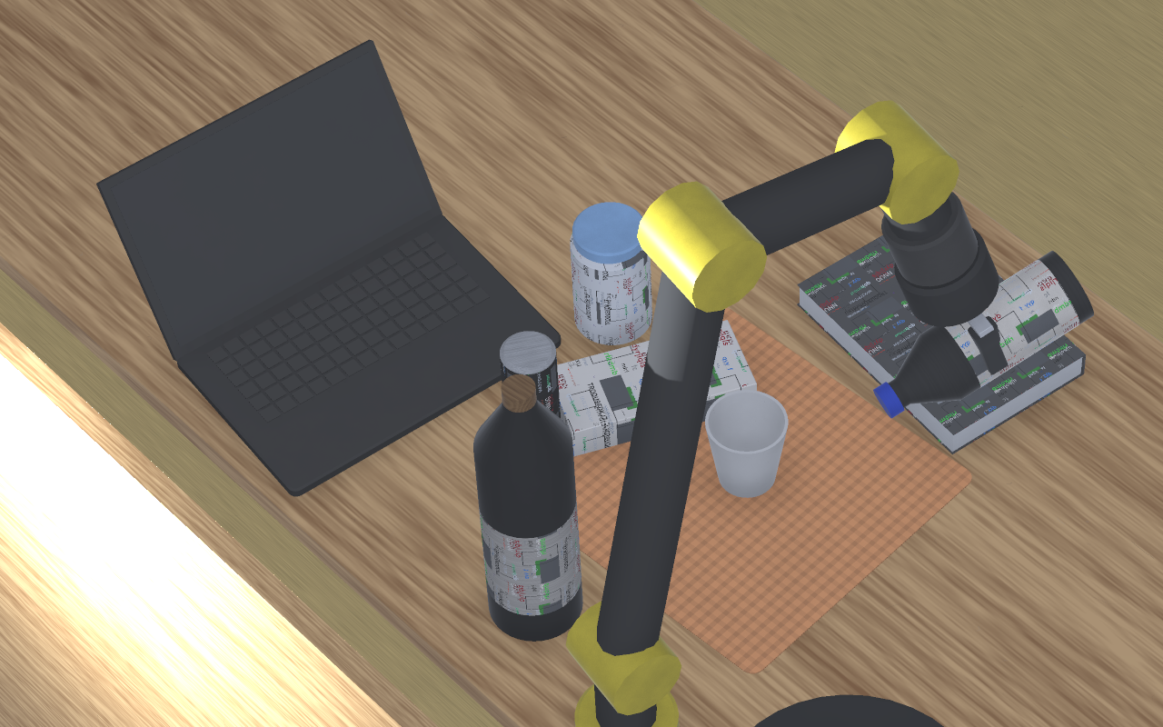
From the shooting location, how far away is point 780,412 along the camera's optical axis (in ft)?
11.282

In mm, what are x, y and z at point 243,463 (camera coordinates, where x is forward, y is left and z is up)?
(3525, 325, -96)

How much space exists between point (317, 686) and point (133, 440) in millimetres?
1683

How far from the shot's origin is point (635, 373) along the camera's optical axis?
138.94 inches

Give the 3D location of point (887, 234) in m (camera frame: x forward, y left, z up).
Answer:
(3.078, -0.257, 0.109)

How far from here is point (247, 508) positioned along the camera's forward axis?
4.373 metres

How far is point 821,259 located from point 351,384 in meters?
0.491

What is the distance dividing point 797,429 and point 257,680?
0.791 m

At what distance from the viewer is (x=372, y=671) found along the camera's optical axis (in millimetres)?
2744

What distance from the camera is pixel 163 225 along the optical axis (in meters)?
3.565

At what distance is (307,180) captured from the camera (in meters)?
3.632

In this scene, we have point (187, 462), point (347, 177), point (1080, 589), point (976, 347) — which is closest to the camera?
point (976, 347)

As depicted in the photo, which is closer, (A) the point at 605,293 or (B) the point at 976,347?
(B) the point at 976,347

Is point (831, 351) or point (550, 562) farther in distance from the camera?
point (831, 351)

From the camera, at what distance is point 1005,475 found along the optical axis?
3478 millimetres

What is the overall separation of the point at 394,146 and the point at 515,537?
1.877 ft

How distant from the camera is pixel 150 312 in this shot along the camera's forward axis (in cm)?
365.5
